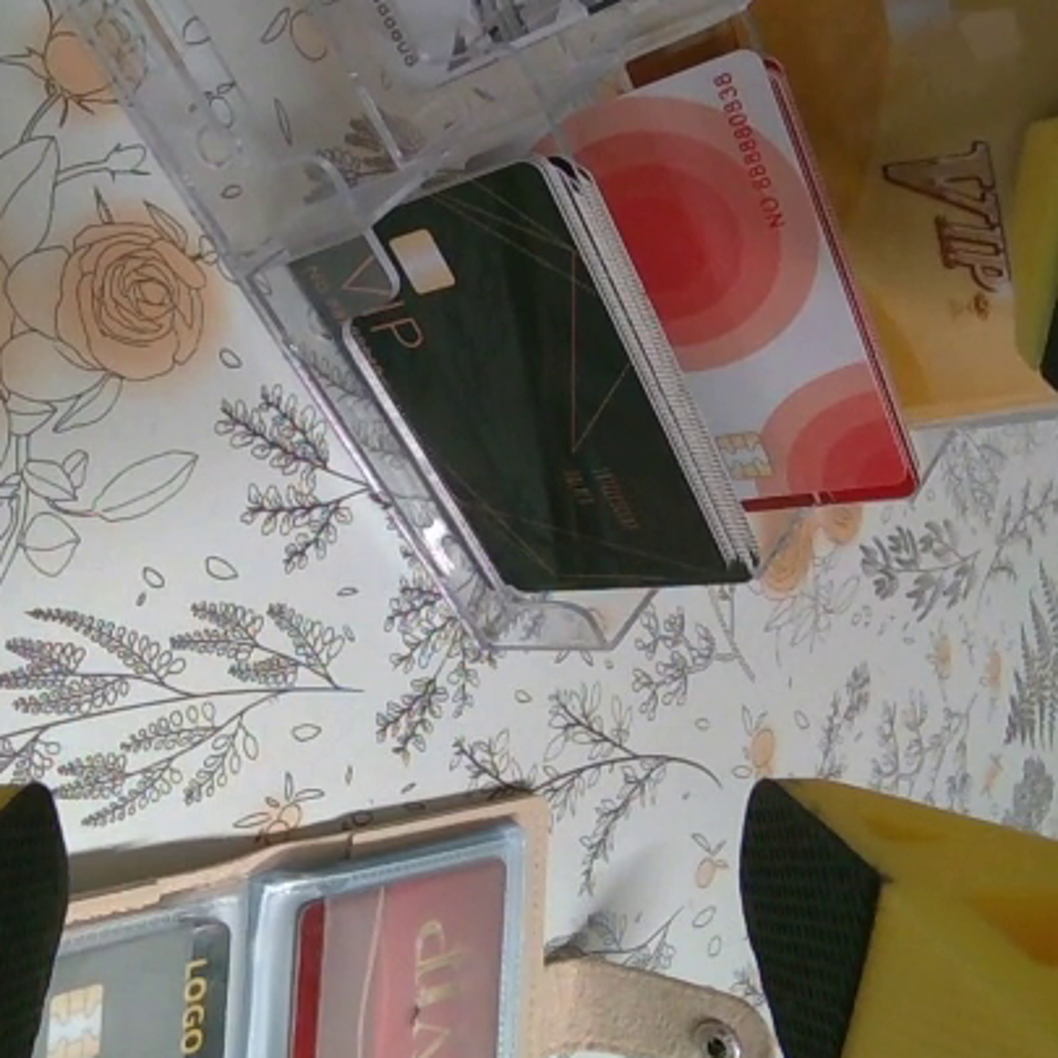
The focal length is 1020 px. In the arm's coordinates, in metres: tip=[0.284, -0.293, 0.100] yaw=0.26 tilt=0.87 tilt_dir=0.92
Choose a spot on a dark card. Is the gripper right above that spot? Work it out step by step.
Dark card: at (100, 1020)
Spot straight below the gripper: (26, 700)
Offset right in the image ≈ 0.007 m
Offset up in the image ≈ -0.048 m
Image right, in the arm's axes = (cos(yaw), sin(yaw)) = (cos(0.26), sin(0.26)) = (0.966, 0.257)
Image up, in the arm's axes = (-sin(yaw), cos(yaw)) = (-0.257, 0.966)
Move = offset right × image right + offset up × image up = 0.007 × (0.966, 0.257) + (-0.048) × (-0.257, 0.966) = (0.019, -0.045) m
Goal = tip + move = (0.284, -0.293) + (0.019, -0.045) = (0.303, -0.338) m
Distance to move = √(0.019² + (-0.045)²) = 0.049 m
Lined up (within 0.02 m)? 0.049 ≥ 0.02, so no
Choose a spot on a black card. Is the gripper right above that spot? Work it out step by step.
Black card: at (544, 403)
Spot straight below the gripper: (26, 700)
Offset right in the image ≈ 0.076 m
Offset up in the image ≈ 0.046 m
Image right, in the arm's axes = (cos(yaw), sin(yaw)) = (cos(0.26), sin(0.26)) = (0.966, 0.257)
Image up, in the arm's axes = (-sin(yaw), cos(yaw)) = (-0.257, 0.966)
Move = offset right × image right + offset up × image up = 0.076 × (0.966, 0.257) + 0.046 × (-0.257, 0.966) = (0.062, 0.064) m
Goal = tip + move = (0.284, -0.293) + (0.062, 0.064) = (0.346, -0.229) m
Distance to move = √(0.062² + 0.064²) = 0.089 m
Lined up (within 0.02 m)? 0.089 ≥ 0.02, so no
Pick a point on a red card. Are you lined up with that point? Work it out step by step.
Red card: at (414, 978)
Spot straight below the gripper: (26, 700)
Offset right in the image ≈ 0.071 m
Offset up in the image ≈ -0.063 m
Image right, in the arm's axes = (cos(yaw), sin(yaw)) = (cos(0.26), sin(0.26)) = (0.966, 0.257)
Image up, in the arm's axes = (-sin(yaw), cos(yaw)) = (-0.257, 0.966)
Move = offset right × image right + offset up × image up = 0.071 × (0.966, 0.257) + (-0.063) × (-0.257, 0.966) = (0.085, -0.043) m
Goal = tip + move = (0.284, -0.293) + (0.085, -0.043) = (0.369, -0.336) m
Distance to move = √(0.085² + (-0.043)²) = 0.095 m
Lined up (within 0.02 m)? 0.095 ≥ 0.02, so no
